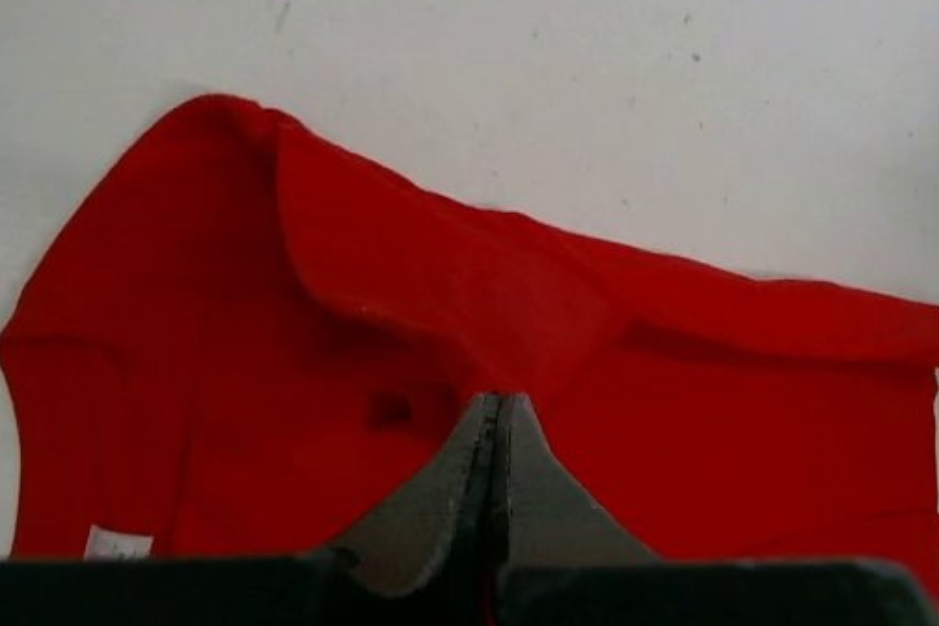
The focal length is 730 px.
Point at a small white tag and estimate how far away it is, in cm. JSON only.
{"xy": [110, 543], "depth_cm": 28.0}
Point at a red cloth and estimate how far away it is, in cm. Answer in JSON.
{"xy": [259, 326], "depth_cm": 32.2}
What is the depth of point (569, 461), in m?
0.402
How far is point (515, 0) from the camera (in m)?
0.421
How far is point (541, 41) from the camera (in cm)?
42.8
